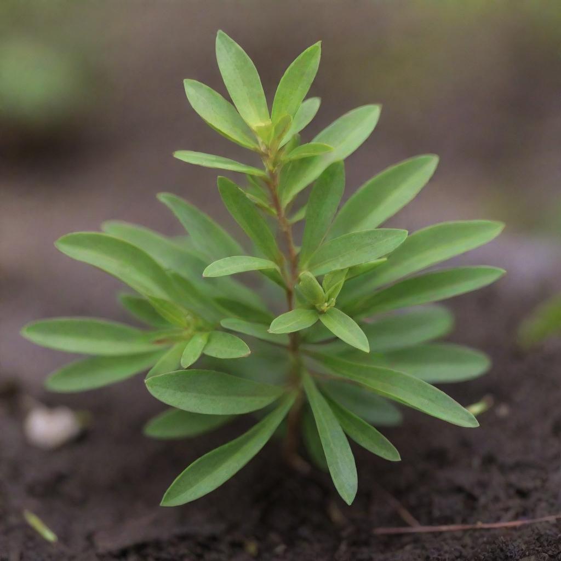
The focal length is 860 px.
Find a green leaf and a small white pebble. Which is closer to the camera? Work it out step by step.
Green leaf: pixel (401, 390), depth: about 20.8 cm
Small white pebble: pixel (51, 427), depth: about 27.8 cm
Comparison: 20.8 < 27.8
Closer: green leaf
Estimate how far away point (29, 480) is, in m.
0.26
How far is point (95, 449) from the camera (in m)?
0.28
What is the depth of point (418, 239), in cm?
23.1
